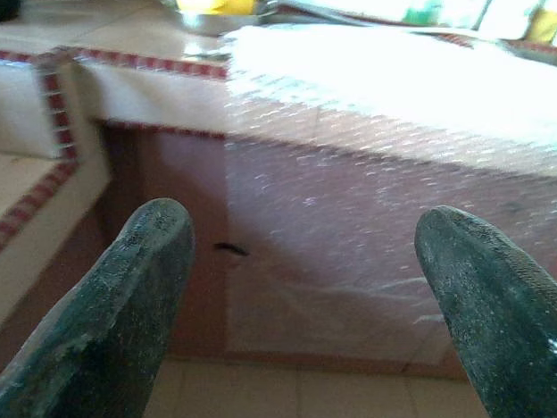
The distance between the camera and pixel 236,98 comes out to 40.0 centimetres.
The distance between the camera and pixel 182,209 comes out to 9.4 centimetres.
The distance between the camera and pixel 165,107 comes out to 42.0 centimetres.
The distance between the camera and pixel 203,26 comes out to 49.2 centimetres.
The distance between the camera and pixel 317,122 comes out to 40.1 centimetres.
The distance between the camera and pixel 45,116 comes out to 38.3 centimetres.
The depth of pixel 92,91 is 40.8 centimetres.
